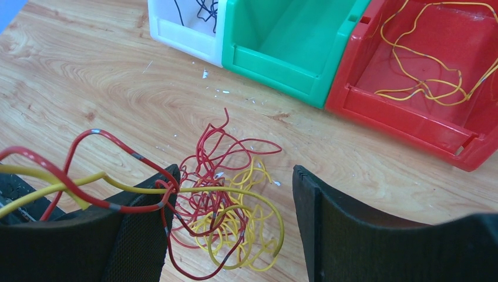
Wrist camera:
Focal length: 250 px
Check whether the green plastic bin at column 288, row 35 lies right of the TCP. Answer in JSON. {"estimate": true}
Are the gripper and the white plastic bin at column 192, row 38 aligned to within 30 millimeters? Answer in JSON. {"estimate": false}
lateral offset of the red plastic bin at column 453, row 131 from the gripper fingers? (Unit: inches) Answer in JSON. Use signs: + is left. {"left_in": -6.2}
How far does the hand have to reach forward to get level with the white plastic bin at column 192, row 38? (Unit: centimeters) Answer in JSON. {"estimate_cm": 19.3}
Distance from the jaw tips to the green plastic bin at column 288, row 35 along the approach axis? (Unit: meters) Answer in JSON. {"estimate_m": 0.209}
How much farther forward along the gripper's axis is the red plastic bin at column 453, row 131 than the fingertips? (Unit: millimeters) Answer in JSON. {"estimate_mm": 42}
